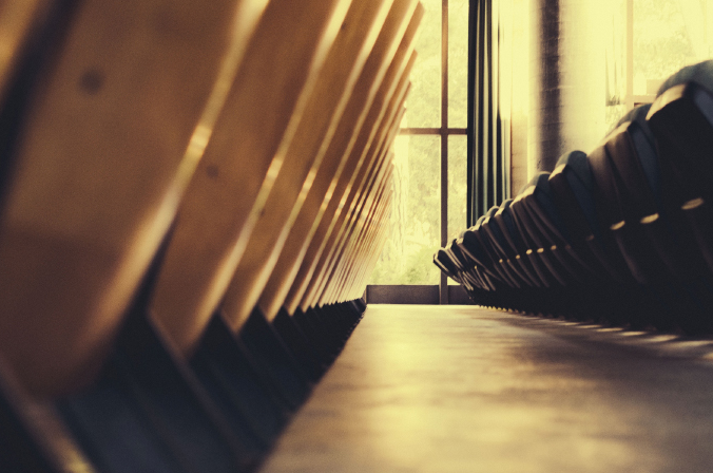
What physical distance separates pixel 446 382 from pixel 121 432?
0.97 meters

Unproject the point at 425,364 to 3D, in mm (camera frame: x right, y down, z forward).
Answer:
(164, 304, 1886)

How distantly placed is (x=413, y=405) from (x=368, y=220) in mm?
3386

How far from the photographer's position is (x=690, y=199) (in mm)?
2024

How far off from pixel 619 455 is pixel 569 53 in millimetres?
6668

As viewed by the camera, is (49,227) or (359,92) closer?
(49,227)

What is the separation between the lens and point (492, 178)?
10116mm

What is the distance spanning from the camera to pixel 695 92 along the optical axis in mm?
1659

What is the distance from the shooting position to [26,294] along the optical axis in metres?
0.50

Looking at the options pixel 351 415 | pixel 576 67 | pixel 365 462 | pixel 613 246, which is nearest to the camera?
pixel 365 462

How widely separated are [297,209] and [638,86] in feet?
32.7

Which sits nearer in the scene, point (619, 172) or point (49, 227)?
point (49, 227)

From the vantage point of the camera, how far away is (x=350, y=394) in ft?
4.34

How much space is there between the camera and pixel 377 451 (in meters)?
0.85

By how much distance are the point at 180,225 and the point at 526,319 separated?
4095 millimetres

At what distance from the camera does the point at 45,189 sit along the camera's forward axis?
1.59ft

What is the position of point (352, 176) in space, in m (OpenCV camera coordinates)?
(-0.01, -0.16, 2.14)

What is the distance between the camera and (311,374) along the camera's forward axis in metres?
1.50

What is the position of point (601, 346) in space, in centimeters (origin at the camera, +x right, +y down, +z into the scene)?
(73, 33, 233)

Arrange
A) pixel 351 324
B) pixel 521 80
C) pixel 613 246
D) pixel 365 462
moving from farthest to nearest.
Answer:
pixel 521 80 > pixel 351 324 > pixel 613 246 > pixel 365 462

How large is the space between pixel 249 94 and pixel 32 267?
15.5 inches

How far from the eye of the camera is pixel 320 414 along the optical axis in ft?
3.61

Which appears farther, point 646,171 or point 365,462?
point 646,171
